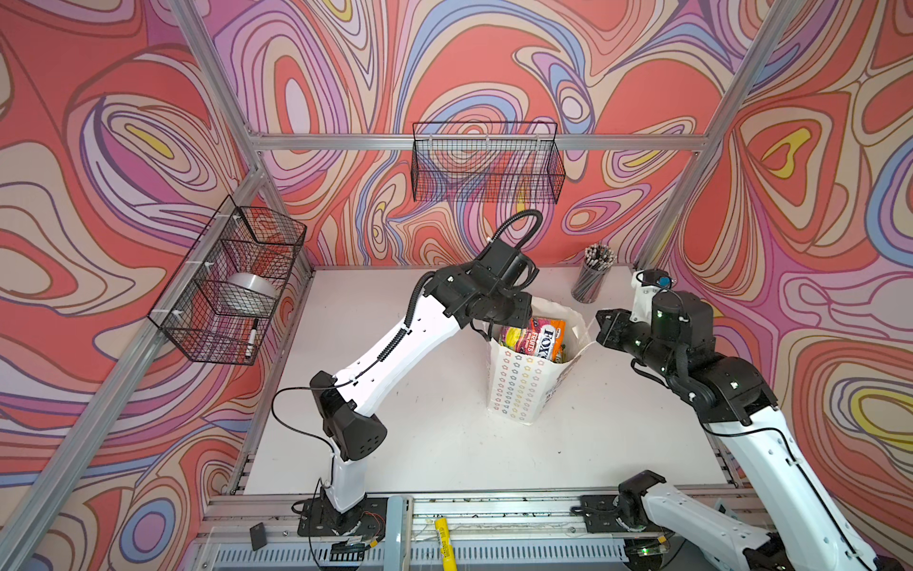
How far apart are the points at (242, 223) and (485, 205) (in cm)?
67.2
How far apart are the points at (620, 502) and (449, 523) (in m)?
0.353
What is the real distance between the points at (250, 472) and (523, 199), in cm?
102.7
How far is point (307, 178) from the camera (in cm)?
101.2
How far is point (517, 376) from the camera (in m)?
0.749
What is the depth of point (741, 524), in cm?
50.9
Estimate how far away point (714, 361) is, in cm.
47.9
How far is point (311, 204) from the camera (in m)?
1.081
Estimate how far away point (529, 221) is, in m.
1.155
